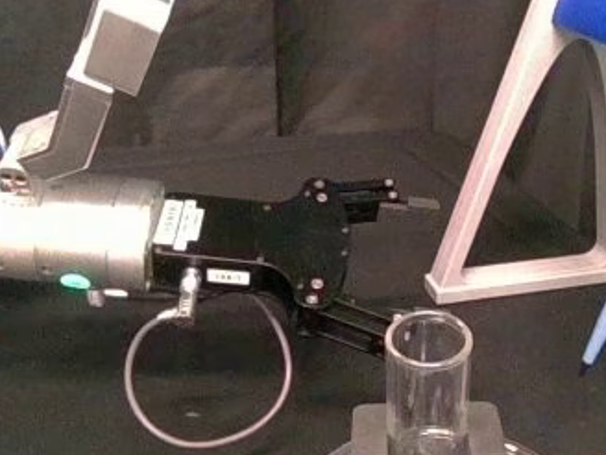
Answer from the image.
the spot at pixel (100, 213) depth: 14in
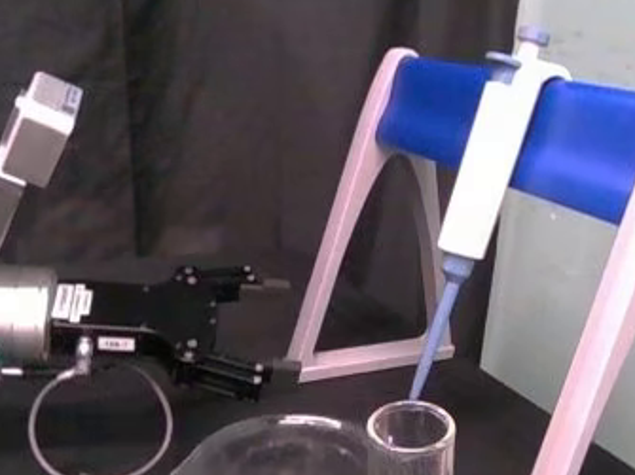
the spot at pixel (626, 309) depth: 14in
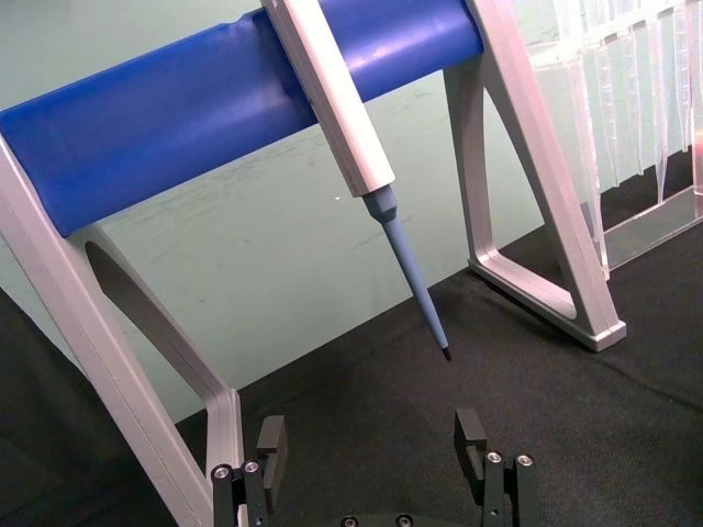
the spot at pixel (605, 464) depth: 9in
